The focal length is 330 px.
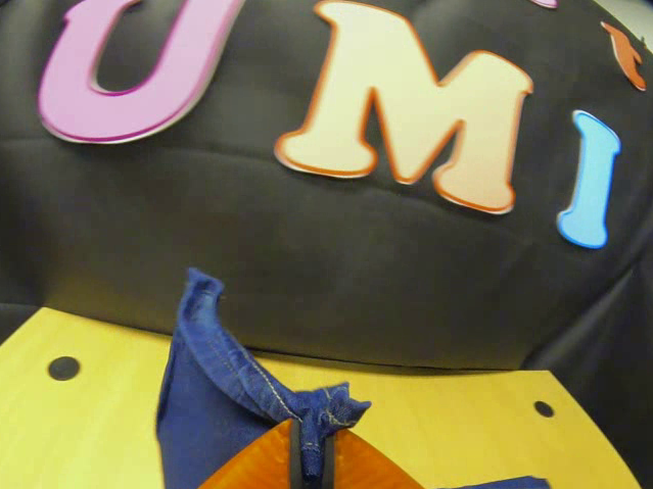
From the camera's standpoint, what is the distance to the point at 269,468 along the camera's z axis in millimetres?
80

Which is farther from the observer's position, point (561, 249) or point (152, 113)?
point (561, 249)

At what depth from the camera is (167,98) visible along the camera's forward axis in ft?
0.977

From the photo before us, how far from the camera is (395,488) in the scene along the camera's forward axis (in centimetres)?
7.0

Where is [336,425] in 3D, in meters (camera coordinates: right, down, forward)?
(0.005, 0.083, 0.114)

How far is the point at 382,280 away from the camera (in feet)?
1.398

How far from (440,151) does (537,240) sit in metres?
0.227

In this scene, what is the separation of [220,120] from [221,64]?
3.05 inches

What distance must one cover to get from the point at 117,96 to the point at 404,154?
34.4 centimetres

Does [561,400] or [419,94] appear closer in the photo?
[419,94]

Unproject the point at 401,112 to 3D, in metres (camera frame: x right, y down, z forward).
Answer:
(0.084, -0.174, 0.342)

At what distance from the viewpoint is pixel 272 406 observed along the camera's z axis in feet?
0.420

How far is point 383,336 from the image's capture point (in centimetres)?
46.4

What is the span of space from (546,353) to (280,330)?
1.829 ft

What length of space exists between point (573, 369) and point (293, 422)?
0.804m

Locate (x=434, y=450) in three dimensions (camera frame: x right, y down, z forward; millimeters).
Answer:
(149, 303, 334)

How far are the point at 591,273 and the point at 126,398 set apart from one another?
788 mm

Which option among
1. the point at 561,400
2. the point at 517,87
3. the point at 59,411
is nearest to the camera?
the point at 59,411

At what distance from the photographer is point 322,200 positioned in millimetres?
377

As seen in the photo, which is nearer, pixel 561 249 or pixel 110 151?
pixel 110 151

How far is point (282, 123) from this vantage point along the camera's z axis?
1.106 feet

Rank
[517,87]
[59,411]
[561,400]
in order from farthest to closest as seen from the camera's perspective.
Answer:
[561,400] > [517,87] > [59,411]

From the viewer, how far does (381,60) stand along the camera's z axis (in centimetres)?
31.6
